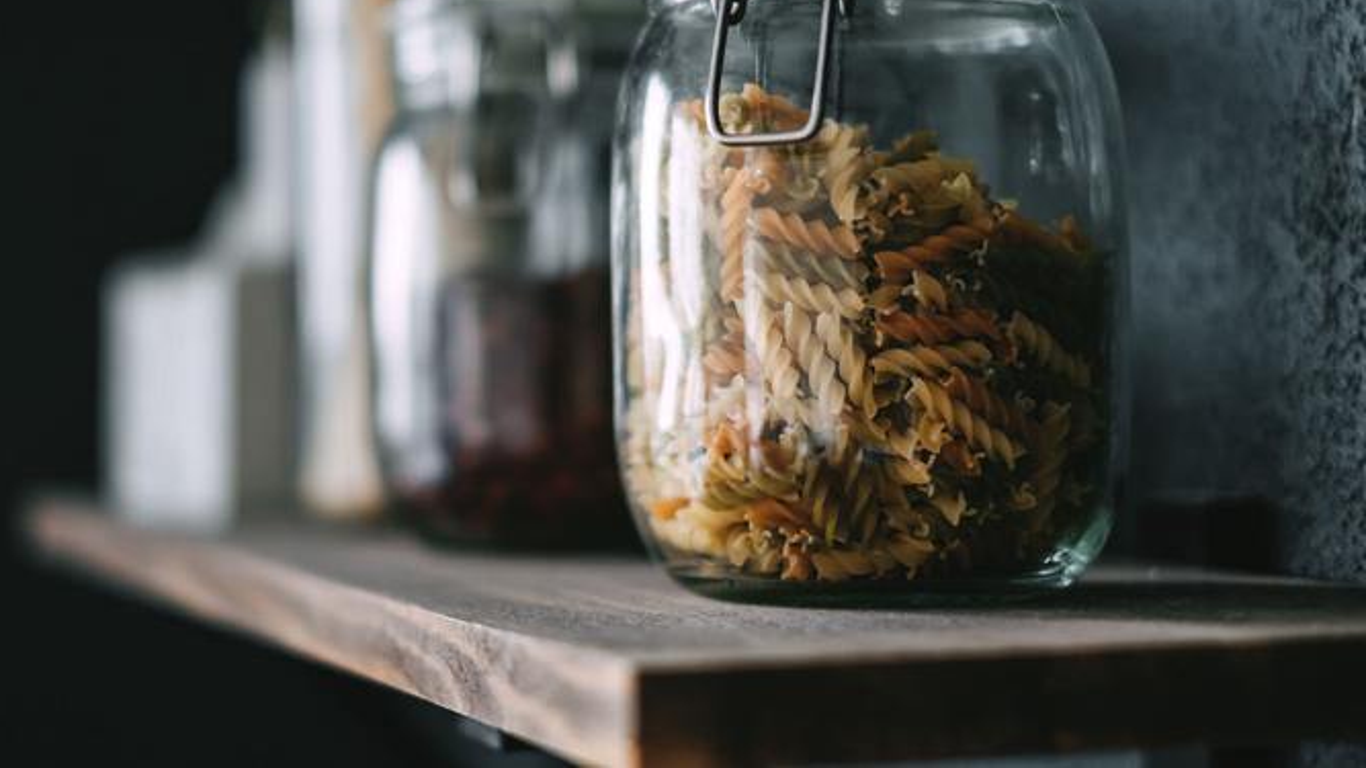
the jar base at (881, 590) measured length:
83 mm
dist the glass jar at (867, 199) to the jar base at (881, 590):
82 mm
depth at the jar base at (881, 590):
636 mm
